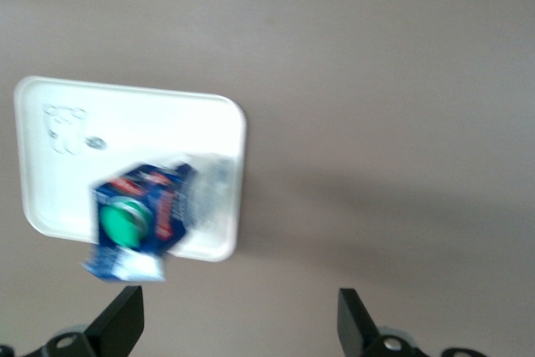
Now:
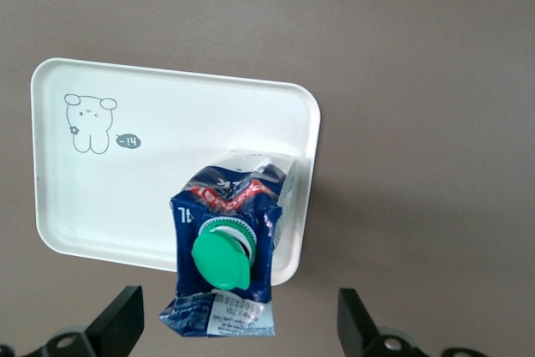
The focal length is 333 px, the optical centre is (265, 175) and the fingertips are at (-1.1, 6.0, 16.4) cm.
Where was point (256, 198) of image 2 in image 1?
[154, 187]
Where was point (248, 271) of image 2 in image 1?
[139, 237]
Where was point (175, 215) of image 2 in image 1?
[96, 198]
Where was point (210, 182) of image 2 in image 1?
[134, 176]
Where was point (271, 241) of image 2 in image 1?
[167, 217]
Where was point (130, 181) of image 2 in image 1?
[99, 176]
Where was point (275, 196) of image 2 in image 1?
[172, 186]
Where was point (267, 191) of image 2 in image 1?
[167, 182]
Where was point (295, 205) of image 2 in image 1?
[230, 195]
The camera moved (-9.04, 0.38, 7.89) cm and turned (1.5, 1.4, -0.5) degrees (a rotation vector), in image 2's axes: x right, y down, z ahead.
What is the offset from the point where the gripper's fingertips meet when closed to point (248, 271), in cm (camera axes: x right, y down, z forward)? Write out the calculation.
Same point in image 1: (139, 237)
Lens distortion: small
With the camera's turn undone = (139, 237) rotated by (-1.5, -1.4, 0.5) degrees = (128, 246)
Parallax in x = 128 − 248 = -120 px
Pixels from centre = 128 − 265 = -137 px
Depth = (focal length × move right − pixels from centre × move ahead) / parallax = (333 × (-9.04) − (-137) × 7.89) / (-120) = (-3010.32 − (-1080.93)) / (-120) = -1929.39 / (-120) = 16.1 cm
Right of the camera = (x − centre x) × depth / focal length = (248 − 265) × 16.1 / 333 = -0.8 cm
Down from the camera = (y − centre y) × depth / focal length = (271 − 175) × 16.1 / 333 = 4.6 cm
Offset = (right, down, depth) − fingertips = (-0.8, 4.6, 16.1) − (-1.1, 6.0, 16.4) = (0.3, -1.4, -0.3) cm
Between the fingers? maybe
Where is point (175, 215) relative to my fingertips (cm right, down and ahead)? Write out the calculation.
Same point in image 1: (96, 198)
Lens distortion: small
With the camera's turn undone = (96, 198) rotated by (-1.5, -1.4, 0.5) degrees = (85, 206)
Parallax in x = 85 − 175 = -90 px
Pixels from centre = 85 − 265 = -180 px
Depth = (focal length × move right − pixels from centre × move ahead) / parallax = (333 × (-9.04) − (-180) × 7.89) / (-90) = (-3010.32 − (-1420.2)) / (-90) = -1590.12 / (-90) = 17.7 cm
Right of the camera = (x − centre x) × depth / focal length = (175 − 265) × 17.7 / 333 = -4.8 cm
Down from the camera = (y − centre y) × depth / focal length = (215 − 175) × 17.7 / 333 = 2.1 cm
Offset = (right, down, depth) − fingertips = (-4.8, 2.1, 17.7) − (-1.1, 6.0, 16.4) = (-3.7, -3.9, 1.3) cm
Between the fingers? no
